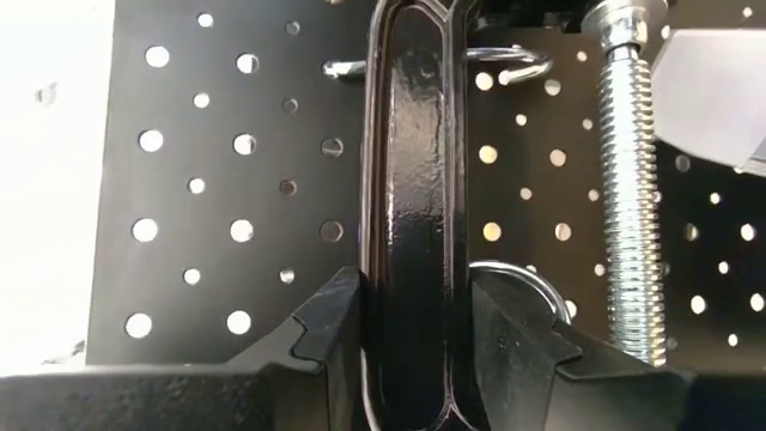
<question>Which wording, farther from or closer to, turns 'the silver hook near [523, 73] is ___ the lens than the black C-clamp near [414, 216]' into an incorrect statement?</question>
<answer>closer to</answer>
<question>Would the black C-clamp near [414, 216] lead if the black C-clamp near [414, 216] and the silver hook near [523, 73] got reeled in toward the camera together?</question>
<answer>yes</answer>
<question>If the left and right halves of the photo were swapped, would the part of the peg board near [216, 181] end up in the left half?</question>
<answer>no</answer>
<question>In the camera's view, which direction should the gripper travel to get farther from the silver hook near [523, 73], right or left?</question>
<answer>left</answer>
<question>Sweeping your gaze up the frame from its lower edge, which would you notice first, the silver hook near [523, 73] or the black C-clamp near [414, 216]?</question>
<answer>the black C-clamp</answer>
